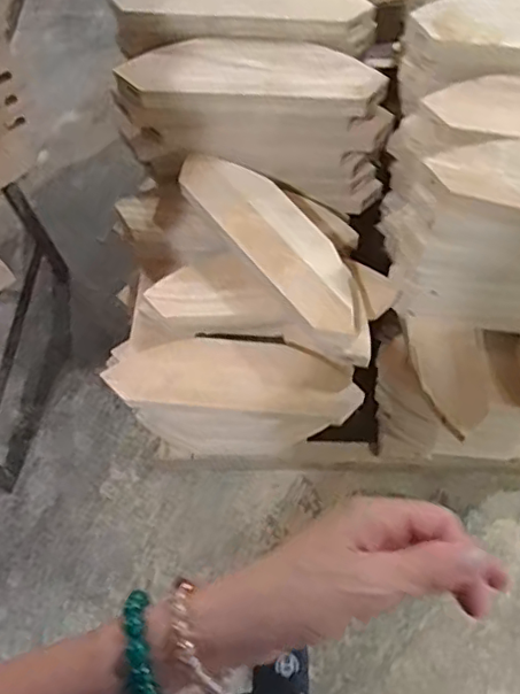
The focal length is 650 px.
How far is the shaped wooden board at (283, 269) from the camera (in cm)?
83.4
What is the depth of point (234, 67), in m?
0.799
